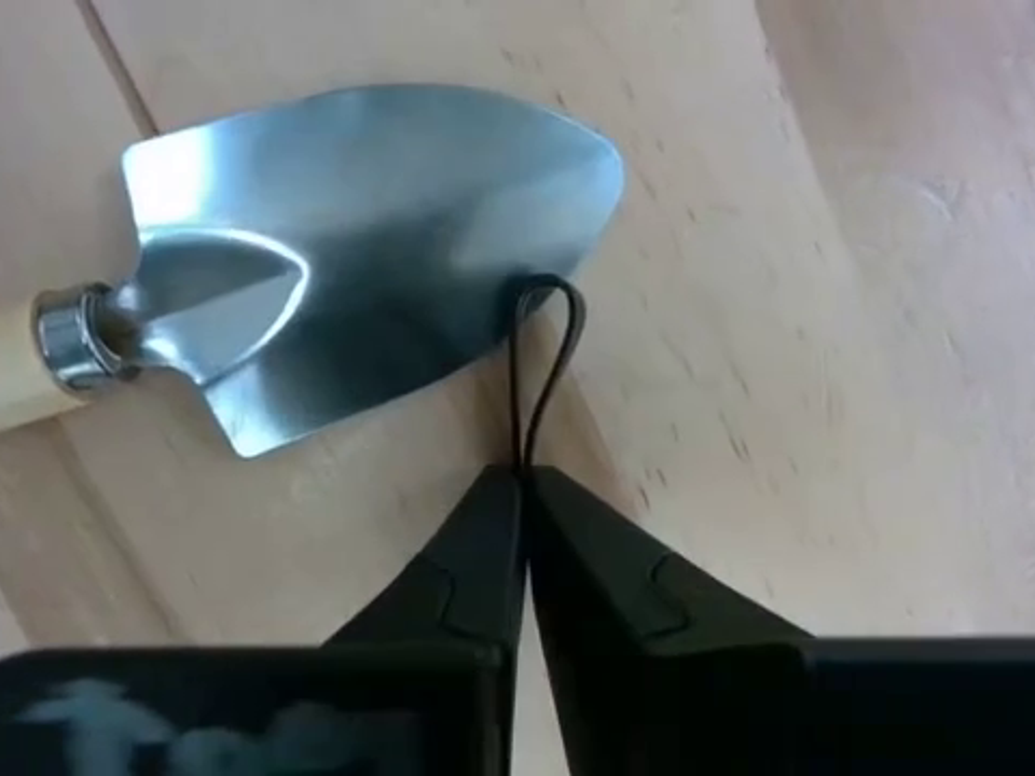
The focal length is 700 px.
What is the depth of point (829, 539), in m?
0.11
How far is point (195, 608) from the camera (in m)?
0.11
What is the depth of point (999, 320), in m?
0.10
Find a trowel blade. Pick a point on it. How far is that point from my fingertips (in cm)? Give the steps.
Where the fingertips would meet: pixel (536, 504), depth ≈ 10.9 cm
Trowel blade: pixel (346, 212), depth ≈ 9.6 cm
Ahead = object depth - fingertip depth = 9.6 - 10.9 = -1.3 cm
Right of the fingertips ≈ -2.7 cm
Down from the fingertips ≈ -4.2 cm
Straight-line distance = √(ahead² + right² + down²) = √((-1.3)² + (-2.7)² + (-4.2)²) = 5.2 cm
